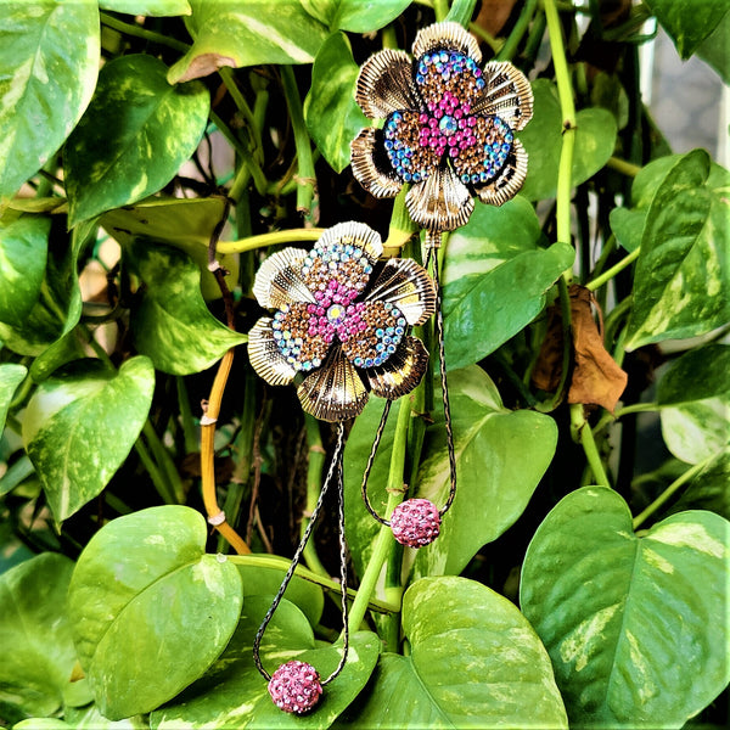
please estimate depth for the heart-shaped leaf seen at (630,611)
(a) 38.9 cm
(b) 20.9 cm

b

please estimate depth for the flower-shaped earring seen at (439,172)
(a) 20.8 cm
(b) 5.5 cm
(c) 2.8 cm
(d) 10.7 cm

a

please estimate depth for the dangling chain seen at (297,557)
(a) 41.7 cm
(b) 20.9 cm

b

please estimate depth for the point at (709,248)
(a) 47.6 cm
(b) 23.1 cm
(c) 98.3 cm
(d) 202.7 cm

b

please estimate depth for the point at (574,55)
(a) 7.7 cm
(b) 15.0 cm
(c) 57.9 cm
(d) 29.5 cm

d

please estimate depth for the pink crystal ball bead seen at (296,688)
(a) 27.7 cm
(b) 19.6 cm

b

